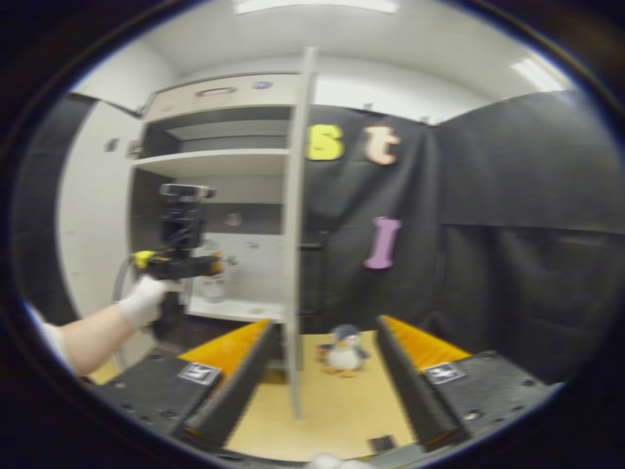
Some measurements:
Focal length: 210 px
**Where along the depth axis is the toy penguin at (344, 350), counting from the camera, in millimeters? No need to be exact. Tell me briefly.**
607 millimetres.

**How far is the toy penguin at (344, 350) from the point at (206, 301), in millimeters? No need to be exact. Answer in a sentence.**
It's about 484 millimetres.

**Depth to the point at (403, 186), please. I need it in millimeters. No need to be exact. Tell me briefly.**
Depth: 945 millimetres.

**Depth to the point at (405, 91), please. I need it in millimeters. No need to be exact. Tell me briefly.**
Depth: 976 millimetres.

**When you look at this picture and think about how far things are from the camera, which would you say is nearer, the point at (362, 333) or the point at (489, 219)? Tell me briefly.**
Going with the point at (489, 219).

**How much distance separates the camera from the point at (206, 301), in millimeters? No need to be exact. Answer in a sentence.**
I'd say 496 millimetres.

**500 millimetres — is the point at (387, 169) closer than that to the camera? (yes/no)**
no

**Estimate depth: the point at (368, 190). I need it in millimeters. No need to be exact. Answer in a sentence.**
The point at (368, 190) sits about 951 millimetres away.

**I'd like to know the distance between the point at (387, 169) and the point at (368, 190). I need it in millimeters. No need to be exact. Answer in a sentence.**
My estimate is 174 millimetres.

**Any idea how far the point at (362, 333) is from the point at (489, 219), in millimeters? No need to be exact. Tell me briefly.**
Straight line: 877 millimetres.

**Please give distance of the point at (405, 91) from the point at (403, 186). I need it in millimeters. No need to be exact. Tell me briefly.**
Around 847 millimetres.

